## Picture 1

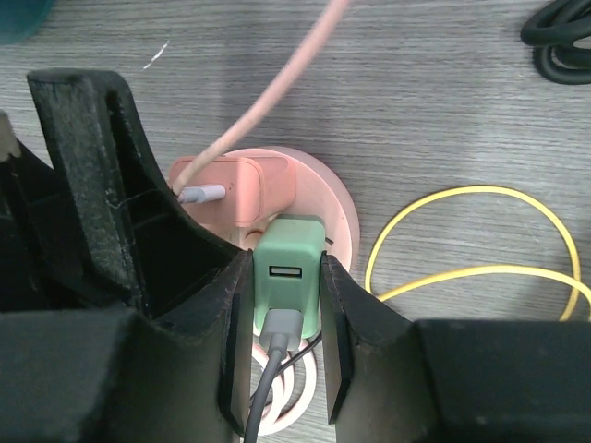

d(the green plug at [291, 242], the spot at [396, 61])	4.5 inches
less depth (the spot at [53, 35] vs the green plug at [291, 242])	the green plug at [291, 242]
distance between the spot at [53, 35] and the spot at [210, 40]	4.4 inches
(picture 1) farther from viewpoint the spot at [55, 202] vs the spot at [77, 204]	the spot at [55, 202]
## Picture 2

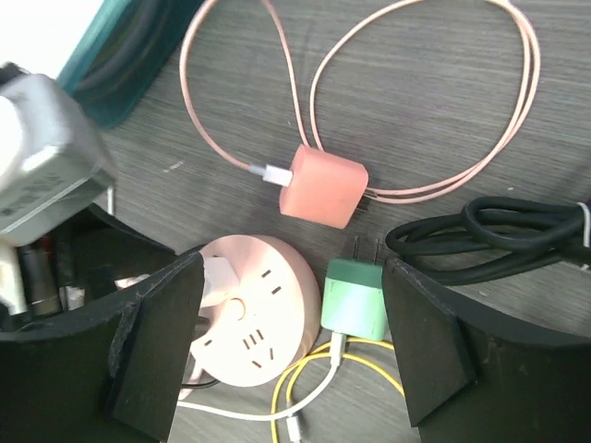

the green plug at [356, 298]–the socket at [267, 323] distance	2.3 inches
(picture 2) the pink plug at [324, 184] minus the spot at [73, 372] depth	6.0 inches
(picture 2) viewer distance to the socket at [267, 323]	9.1 inches
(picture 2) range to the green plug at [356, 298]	8.5 inches
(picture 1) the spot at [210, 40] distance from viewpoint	8.1 inches
